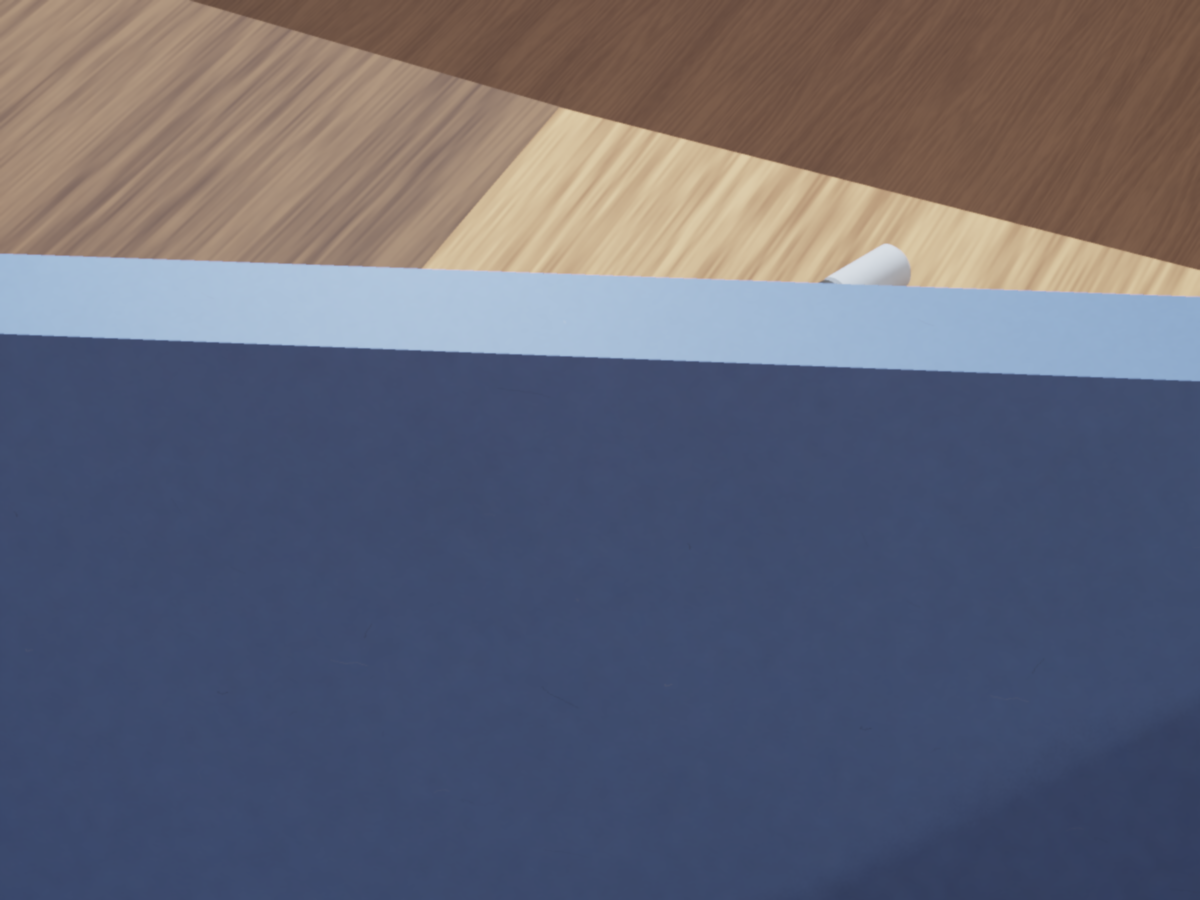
At what distance from the camera does the spot at (99, 616) appear?
A: 130 mm
B: 294 mm
C: 86 mm
D: 195 mm
B
At what distance from the camera does the spot at (330, 643) appear?
A: 43 mm
B: 81 mm
C: 292 mm
D: 154 mm
C
At what distance from the camera does the spot at (42, 325) appear?
A: 267 mm
B: 143 mm
A
At what distance from the camera does the spot at (245, 697) appear?
A: 146 mm
B: 300 mm
B
At what distance from the camera does the spot at (127, 303) appear?
A: 425 mm
B: 671 mm
C: 269 mm
C
At what distance from the camera does the spot at (55, 645) appear?
A: 298 mm
B: 476 mm
A
